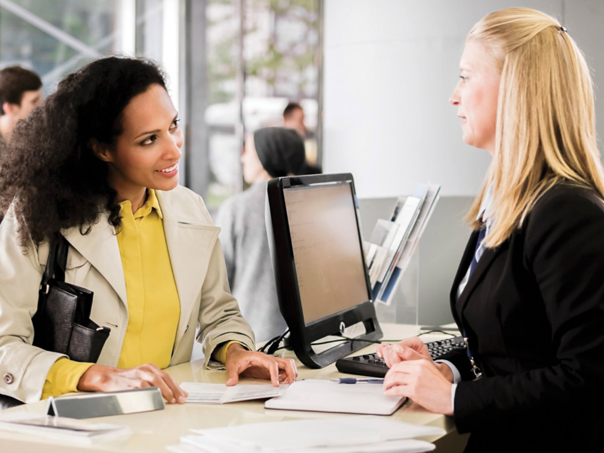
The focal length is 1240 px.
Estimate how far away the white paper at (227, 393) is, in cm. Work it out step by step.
Edges: (179, 386), (286, 388)
Real size across the view ≈ 18.3 cm
Apparent size = √((286 − 179)² + (388 − 386)²) = 107 px
Distance = focal length × real size ÷ apparent size = 1240 × 18.3 ÷ 107 = 212.1 cm
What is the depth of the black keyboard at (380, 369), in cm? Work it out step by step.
Edges: (338, 371), (466, 346)
Real size across the view ≈ 23.9 cm
Apparent size = √((466 − 338)² + (371 − 346)²) = 130 px
Distance = focal length × real size ÷ apparent size = 1240 × 23.9 ÷ 130 = 228.0 cm
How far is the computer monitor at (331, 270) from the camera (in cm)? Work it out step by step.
Edges: (302, 175), (336, 361)
Real size across the view ≈ 36.7 cm
Apparent size = √((336 − 302)² + (361 − 175)²) = 189 px
Distance = focal length × real size ÷ apparent size = 1240 × 36.7 ÷ 189 = 240.8 cm
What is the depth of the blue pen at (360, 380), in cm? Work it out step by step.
Edges: (332, 380), (383, 380)
Real size across the view ≈ 9.0 cm
Apparent size = 383 − 332 = 51 px
Distance = focal length × real size ÷ apparent size = 1240 × 9.0 ÷ 51 = 218.8 cm
